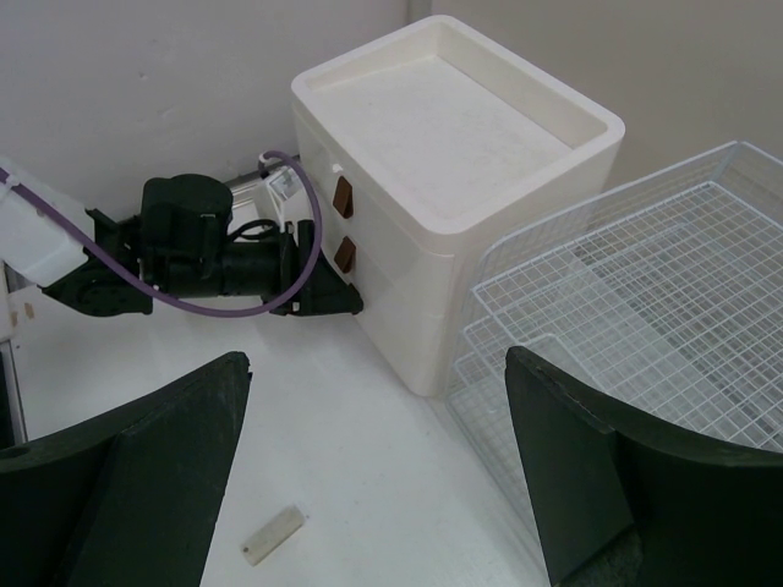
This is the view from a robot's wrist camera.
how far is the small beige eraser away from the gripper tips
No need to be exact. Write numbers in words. Thirty-seven centimetres.
